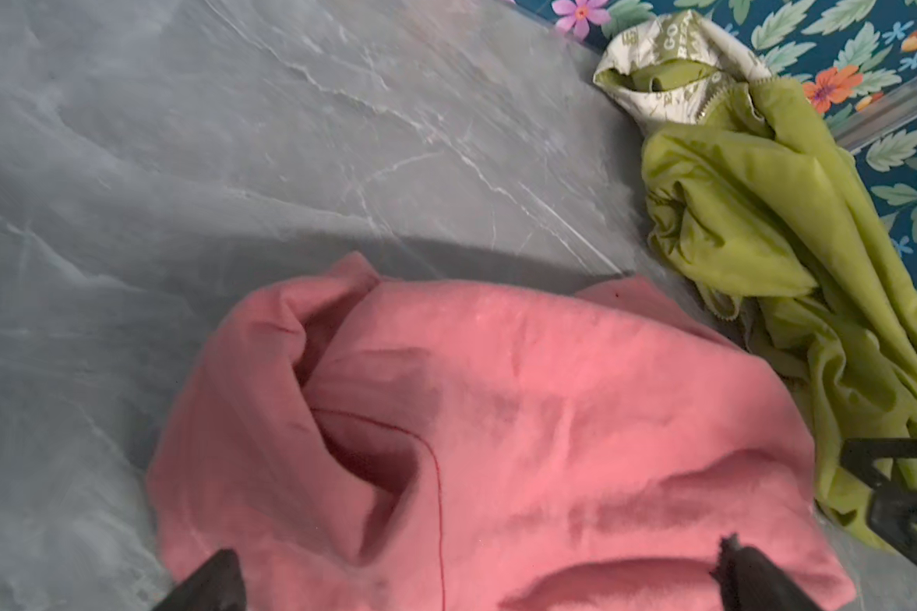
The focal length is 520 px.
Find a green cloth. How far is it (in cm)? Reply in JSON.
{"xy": [768, 227], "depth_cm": 40.3}
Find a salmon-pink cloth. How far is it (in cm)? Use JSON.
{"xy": [477, 464], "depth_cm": 19.7}
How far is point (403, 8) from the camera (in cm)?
37.4
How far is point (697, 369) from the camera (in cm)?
26.2
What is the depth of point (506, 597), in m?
0.193
